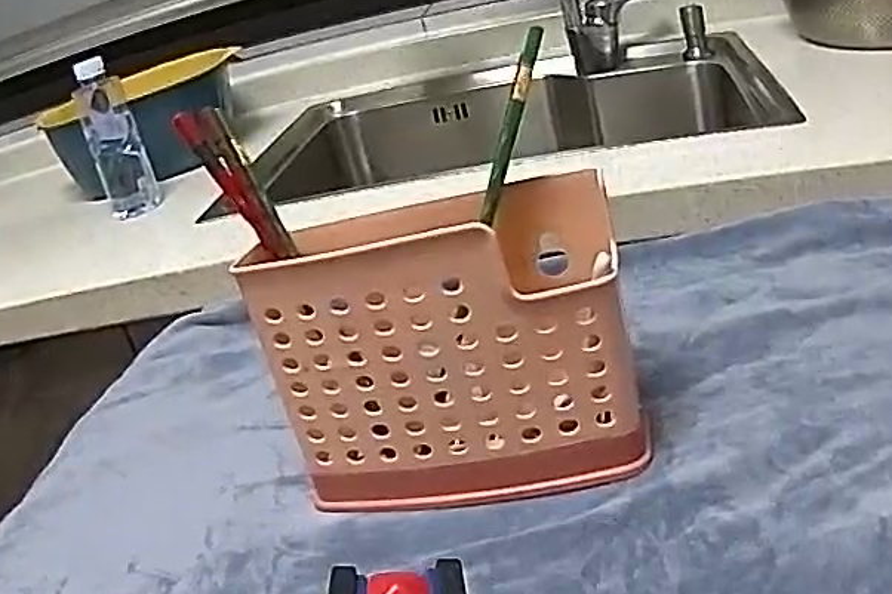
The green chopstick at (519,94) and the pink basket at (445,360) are 0.135 m apart.
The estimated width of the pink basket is 0.178 m.
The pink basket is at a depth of 0.440 m.
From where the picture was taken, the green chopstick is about 0.429 m away.
